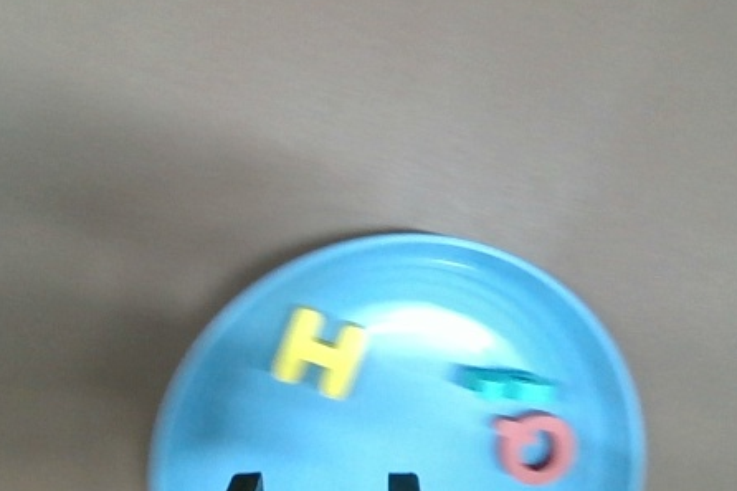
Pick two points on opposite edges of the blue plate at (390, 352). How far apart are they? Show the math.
Physical size ≈ 19.0 cm
Edges: (173, 384), (639, 419)
Size in pixels = √((639 − 173)² + (419 − 384)²) = 467 px
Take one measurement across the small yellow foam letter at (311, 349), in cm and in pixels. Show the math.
Physical size ≈ 3.2 cm
Edges: (282, 339), (359, 366)
Size in pixels = √((359 − 282)² + (366 − 339)²) = 82 px
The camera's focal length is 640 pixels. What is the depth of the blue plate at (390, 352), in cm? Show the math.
Distance from the camera = focal length × physical size ÷ size in pixels = 640 × 19.0 ÷ 467 = 26.0 cm
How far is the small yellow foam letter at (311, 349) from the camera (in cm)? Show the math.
Distance from the camera = focal length × physical size ÷ size in pixels = 640 × 3.2 ÷ 82 = 25.0 cm
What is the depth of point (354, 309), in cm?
25.7
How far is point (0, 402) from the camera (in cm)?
25.4
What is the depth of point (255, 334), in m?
0.25
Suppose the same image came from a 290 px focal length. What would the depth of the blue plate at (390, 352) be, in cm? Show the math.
Distance from the camera = focal length × physical size ÷ size in pixels = 290 × 19.0 ÷ 467 = 11.8 cm
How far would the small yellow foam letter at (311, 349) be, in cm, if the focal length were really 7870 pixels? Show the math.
Distance from the camera = focal length × physical size ÷ size in pixels = 7870 × 3.2 ÷ 82 = 307.1 cm
